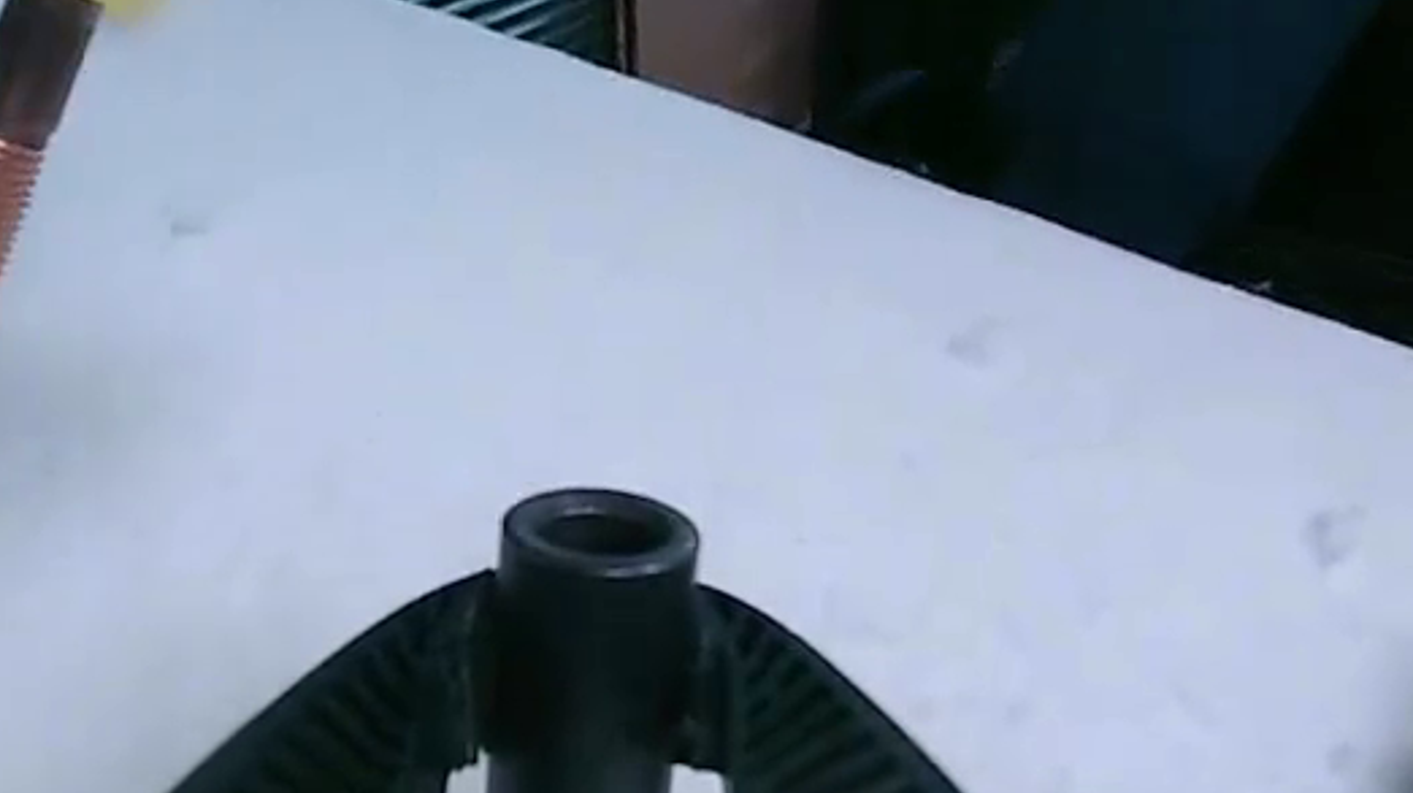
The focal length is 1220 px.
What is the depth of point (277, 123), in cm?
43.8
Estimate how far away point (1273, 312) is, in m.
0.392
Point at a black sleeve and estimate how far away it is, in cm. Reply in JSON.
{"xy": [596, 715], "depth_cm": 11.7}
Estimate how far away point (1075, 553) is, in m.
0.299
